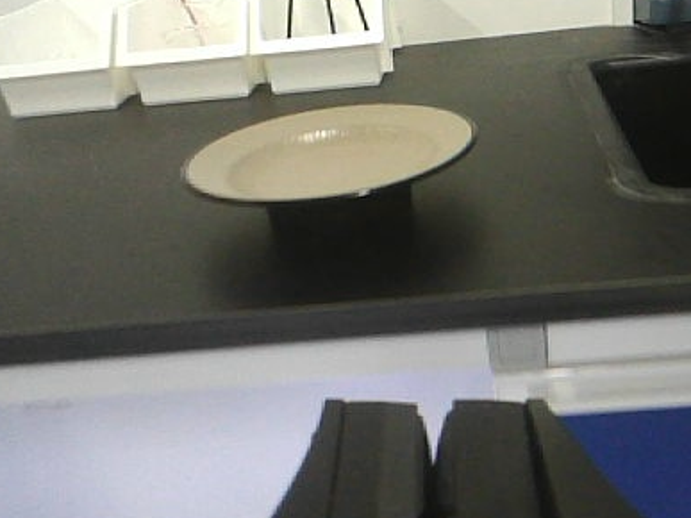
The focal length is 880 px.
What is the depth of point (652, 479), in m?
0.618
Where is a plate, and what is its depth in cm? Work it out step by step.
Position in the image: (359, 150)
Edges: (185, 166), (471, 141)
Size in pixels = √((471 − 185)² + (166 − 141)²) = 287 px
True size ≈ 21.8 cm
Depth = focal length × true size / size in pixels = 880 × 21.8 / 287 = 66.8 cm
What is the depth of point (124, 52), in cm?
103.1
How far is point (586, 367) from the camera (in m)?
0.584
